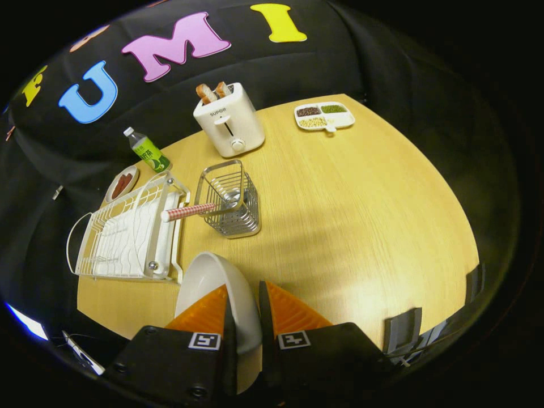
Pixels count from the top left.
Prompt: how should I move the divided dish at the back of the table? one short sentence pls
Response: Keep it level and move it slowly so the contents don't spill or mix.

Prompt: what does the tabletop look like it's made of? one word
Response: Wood

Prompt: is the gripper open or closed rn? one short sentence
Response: The gripper is open, with a gap between its two orange fingers.

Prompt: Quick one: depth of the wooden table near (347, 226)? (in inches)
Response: 10

